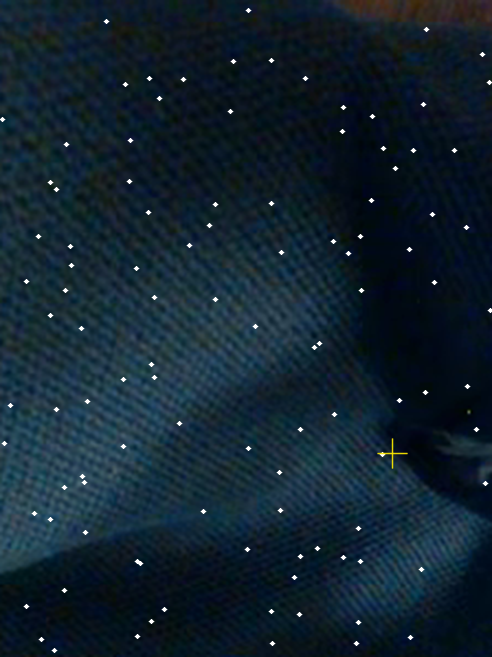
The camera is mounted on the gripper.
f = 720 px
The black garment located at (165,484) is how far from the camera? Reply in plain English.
92 mm from the camera.
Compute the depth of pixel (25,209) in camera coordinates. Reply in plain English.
Pixel (25,209) sits about 75 mm away.
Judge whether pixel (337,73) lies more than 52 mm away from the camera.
yes
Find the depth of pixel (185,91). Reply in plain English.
Around 77 mm.
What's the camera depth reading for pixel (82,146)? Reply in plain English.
Approximately 74 mm.
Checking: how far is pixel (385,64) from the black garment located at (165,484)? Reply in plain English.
About 56 mm.
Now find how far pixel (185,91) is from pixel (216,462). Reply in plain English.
Just about 44 mm.
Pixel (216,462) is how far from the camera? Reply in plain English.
The camera is 92 mm from pixel (216,462).
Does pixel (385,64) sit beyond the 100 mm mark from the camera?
no
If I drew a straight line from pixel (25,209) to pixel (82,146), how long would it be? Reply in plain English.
I'd say 9 mm.
